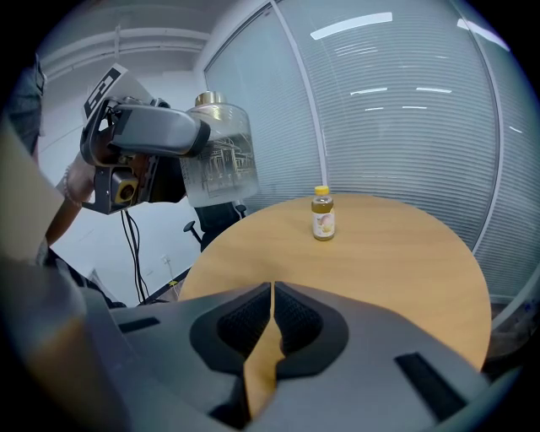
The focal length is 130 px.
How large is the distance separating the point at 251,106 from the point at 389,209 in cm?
119.1

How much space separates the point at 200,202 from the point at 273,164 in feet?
3.350

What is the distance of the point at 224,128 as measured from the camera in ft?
0.250

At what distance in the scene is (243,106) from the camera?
888 millimetres

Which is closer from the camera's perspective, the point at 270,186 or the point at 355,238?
the point at 355,238

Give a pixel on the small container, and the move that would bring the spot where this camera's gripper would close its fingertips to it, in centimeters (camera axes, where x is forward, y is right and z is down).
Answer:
(218, 161), offset (-2.8, -2.9, -9.2)

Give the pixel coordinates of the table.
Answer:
(396,262)

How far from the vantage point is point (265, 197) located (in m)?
1.255

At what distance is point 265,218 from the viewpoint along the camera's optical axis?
0.659 m

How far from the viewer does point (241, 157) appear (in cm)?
8.7

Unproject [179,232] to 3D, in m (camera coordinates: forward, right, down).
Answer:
(1.331, -1.107, 0.158)

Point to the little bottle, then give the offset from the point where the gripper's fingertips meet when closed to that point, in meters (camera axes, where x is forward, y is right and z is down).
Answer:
(321,215), offset (0.251, 0.151, -0.064)

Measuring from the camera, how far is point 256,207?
1435 millimetres

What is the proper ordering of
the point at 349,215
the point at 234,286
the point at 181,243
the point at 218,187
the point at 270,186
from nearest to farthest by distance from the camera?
the point at 218,187 < the point at 234,286 < the point at 349,215 < the point at 270,186 < the point at 181,243

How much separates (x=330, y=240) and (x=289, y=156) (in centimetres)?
73.0

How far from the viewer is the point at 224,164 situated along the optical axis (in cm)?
8.1

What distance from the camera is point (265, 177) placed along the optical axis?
44.50 inches

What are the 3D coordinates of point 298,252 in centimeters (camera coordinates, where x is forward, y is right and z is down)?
(37.9, 8.1, 10.3)

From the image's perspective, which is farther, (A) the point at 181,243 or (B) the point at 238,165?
(A) the point at 181,243

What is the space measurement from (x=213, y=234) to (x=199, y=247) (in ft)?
1.331
